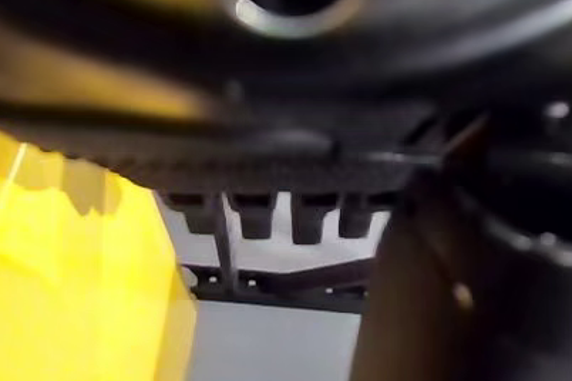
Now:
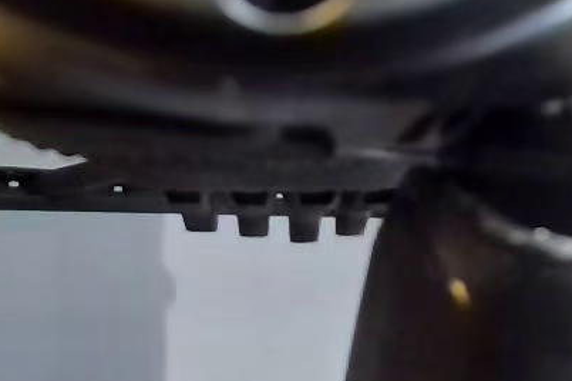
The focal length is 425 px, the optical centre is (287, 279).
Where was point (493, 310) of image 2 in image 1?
on the gripper
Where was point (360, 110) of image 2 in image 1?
on the gripper
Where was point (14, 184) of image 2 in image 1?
[252, 283]
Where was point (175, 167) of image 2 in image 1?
on the gripper
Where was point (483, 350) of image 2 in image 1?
on the gripper
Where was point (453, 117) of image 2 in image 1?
on the gripper
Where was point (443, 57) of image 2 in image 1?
on the gripper
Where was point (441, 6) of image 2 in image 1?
moved
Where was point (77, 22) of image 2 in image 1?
on the gripper
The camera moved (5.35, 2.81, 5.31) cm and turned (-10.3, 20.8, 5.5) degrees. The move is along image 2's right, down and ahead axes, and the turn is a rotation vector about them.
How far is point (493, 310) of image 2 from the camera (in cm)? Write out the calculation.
In image 1: it moves with the camera, so can't triangulate
Depth by eye ≈ 4.7 cm
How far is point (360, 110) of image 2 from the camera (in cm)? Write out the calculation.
In image 1: it moves with the camera, so can't triangulate
Depth by eye ≈ 4.9 cm
